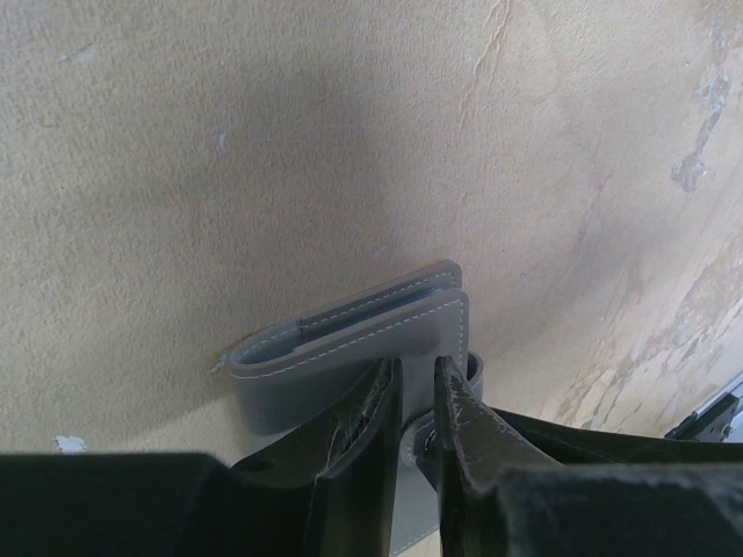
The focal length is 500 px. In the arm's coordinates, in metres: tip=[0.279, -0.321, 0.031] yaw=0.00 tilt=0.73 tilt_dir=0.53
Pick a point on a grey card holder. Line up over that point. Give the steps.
Grey card holder: pixel (296, 362)
Going straight down, the gripper lands at: (405, 358)
Error right in the image ≈ -0.033 m
Error up in the image ≈ 0.012 m
Image right, in the arm's axes = (cos(yaw), sin(yaw)) = (cos(0.00), sin(0.00)) = (1.000, 0.000)
Image up, in the arm's axes = (-sin(yaw), cos(yaw)) = (0.000, 1.000)
Move = error right × image right + error up × image up = -0.033 × (1.000, 0.000) + 0.012 × (0.000, 1.000) = (-0.033, 0.012) m
Target = tip + move = (0.279, -0.321) + (-0.033, 0.012) = (0.246, -0.309) m
Length of the move = √((-0.033)² + 0.012²) = 0.035 m
Lined up to begin with (within 0.02 m)? 0.035 ≥ 0.02, so no
